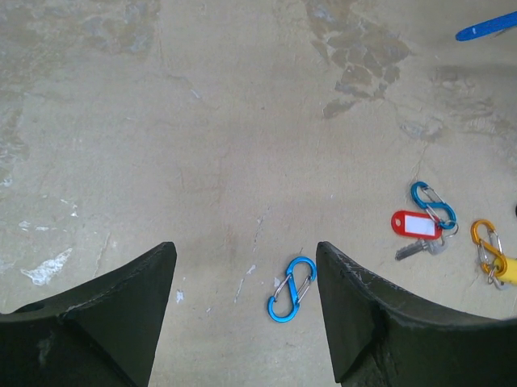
After a 90-degree counterclockwise rotation of the image, is the key at <437, 246> positioned below or above the blue clip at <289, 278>? Answer: above
Numbering them 1 and 2 from the left in this photo, which gets number 1, the blue clip or the key at <437, 246>? Answer: the blue clip
